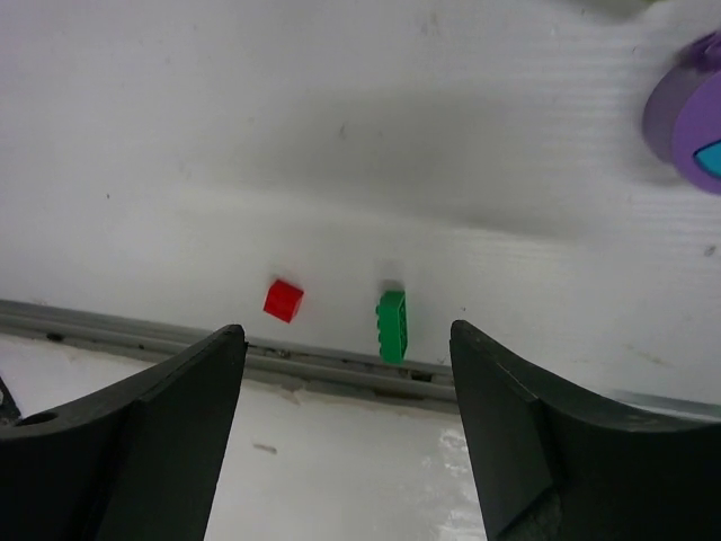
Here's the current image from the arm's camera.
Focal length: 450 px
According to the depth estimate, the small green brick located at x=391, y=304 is 21 cm from the camera.
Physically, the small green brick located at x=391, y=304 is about 3 cm in length.
